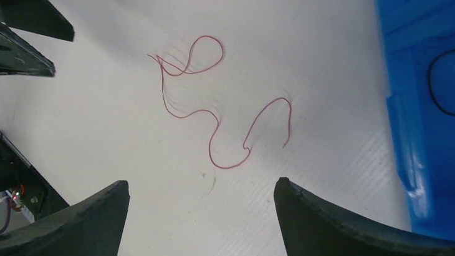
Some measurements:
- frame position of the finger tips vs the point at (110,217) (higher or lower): higher
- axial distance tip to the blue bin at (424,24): 2.8 in
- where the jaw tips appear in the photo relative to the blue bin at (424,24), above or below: below
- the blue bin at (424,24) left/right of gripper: right
